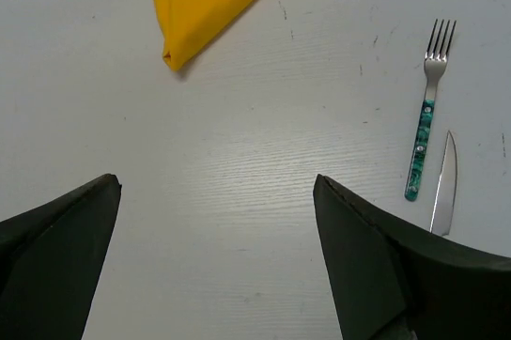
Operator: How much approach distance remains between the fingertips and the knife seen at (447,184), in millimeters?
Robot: 132 millimeters
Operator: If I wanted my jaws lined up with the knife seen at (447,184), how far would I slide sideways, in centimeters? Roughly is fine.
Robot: 24 centimeters right
